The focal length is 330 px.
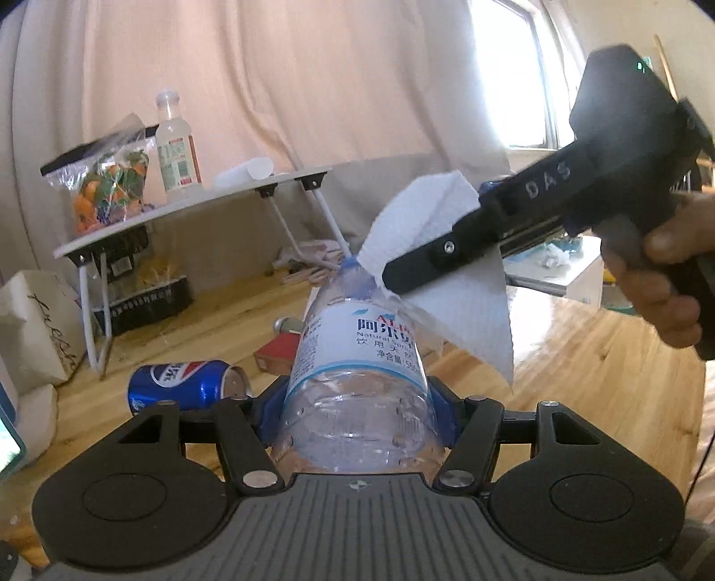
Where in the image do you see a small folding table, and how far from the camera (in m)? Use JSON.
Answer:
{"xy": [195, 198], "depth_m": 0.391}

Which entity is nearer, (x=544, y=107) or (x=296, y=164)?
(x=296, y=164)

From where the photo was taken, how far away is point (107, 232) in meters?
0.329

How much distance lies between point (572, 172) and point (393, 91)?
0.912m

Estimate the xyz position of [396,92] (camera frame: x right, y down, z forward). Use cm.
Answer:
(11.0, -60.4, 82.3)

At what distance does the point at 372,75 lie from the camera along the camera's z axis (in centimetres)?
77.9

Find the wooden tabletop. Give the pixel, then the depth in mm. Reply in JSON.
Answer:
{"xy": [580, 357], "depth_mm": 261}

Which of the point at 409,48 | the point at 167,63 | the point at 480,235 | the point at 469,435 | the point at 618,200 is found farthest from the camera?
the point at 409,48

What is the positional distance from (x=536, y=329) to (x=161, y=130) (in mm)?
570

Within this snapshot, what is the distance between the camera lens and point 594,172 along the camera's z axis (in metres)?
0.093

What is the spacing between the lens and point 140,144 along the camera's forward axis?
0.392 m

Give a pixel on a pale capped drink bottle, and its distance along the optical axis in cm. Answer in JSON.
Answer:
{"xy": [177, 151], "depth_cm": 40.1}

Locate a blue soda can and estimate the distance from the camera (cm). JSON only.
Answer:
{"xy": [187, 385], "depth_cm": 23.3}

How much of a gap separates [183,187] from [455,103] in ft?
2.920

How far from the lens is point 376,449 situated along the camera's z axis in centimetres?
8.9

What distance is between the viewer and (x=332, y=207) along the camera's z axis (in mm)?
780

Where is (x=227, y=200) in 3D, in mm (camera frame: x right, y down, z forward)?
(-280, -217, 657)

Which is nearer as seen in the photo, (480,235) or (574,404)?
(480,235)

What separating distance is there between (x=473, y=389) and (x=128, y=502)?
260 mm

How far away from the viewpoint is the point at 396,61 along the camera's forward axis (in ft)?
2.621

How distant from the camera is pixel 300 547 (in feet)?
0.138

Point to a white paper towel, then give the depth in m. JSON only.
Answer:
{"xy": [471, 304], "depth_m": 0.153}

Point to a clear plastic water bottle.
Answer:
(357, 357)
